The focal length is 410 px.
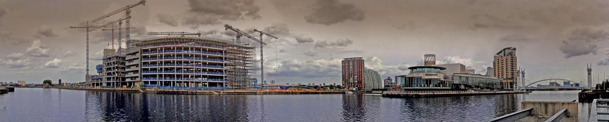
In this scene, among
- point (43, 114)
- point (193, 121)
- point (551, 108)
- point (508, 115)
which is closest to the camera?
point (508, 115)

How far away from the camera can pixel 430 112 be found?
66.8m

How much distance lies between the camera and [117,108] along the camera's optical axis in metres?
71.7

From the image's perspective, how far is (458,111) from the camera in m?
70.1

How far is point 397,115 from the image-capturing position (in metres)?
61.8

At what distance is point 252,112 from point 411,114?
25.3m

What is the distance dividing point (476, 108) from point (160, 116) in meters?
56.0

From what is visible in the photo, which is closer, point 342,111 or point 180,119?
point 180,119

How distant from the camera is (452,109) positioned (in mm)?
73125

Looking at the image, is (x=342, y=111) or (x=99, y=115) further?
(x=342, y=111)

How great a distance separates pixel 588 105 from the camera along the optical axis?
79438 mm

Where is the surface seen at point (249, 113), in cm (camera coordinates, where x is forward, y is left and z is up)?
(6412, 865, -828)

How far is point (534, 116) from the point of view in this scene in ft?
86.3

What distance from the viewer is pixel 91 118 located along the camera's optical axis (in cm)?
5562

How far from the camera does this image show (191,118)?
179 feet

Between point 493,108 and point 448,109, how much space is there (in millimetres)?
11138

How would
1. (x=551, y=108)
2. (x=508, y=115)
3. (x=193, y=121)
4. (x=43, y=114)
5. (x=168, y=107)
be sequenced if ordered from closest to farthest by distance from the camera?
(x=508, y=115)
(x=551, y=108)
(x=193, y=121)
(x=43, y=114)
(x=168, y=107)

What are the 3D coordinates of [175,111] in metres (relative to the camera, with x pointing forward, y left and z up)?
(65.06, 20.64, -8.11)

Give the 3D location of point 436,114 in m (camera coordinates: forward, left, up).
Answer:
(63.81, -20.71, -8.33)

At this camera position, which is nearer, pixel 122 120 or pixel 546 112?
pixel 546 112

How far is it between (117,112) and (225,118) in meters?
19.9

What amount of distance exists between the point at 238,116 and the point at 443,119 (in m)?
28.2

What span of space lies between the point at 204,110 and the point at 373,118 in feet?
92.3
